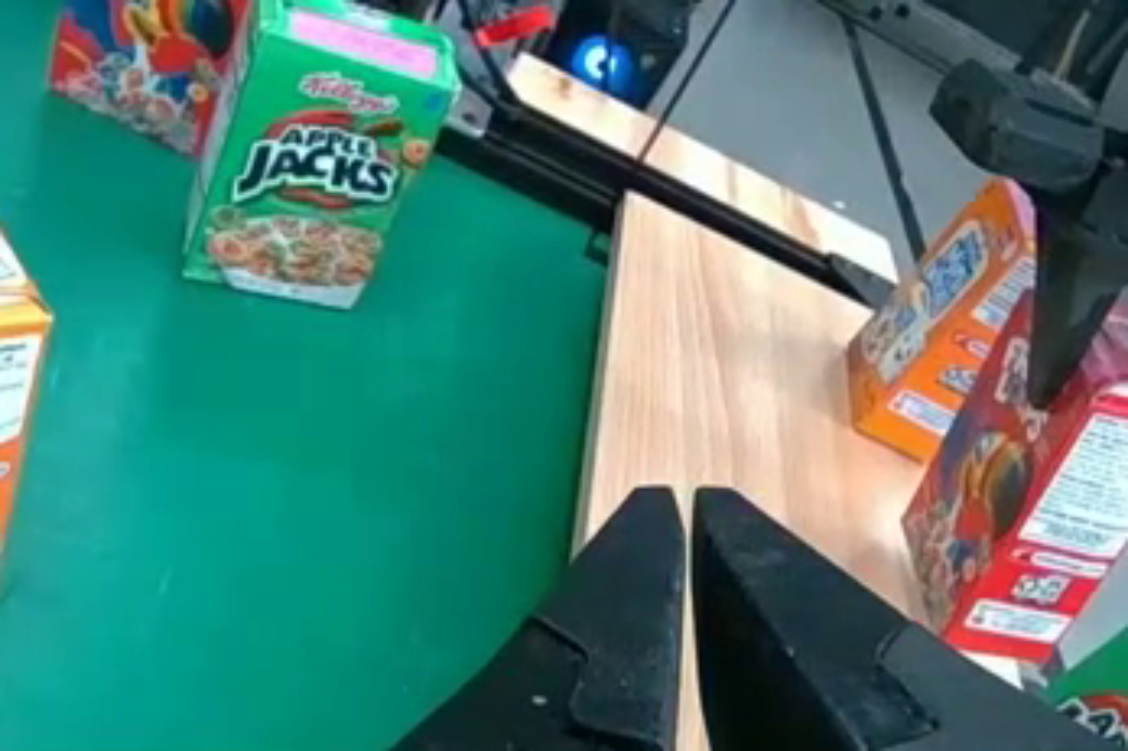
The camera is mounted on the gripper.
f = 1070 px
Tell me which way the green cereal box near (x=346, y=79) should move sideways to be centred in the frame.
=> right
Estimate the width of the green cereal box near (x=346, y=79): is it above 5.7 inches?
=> No
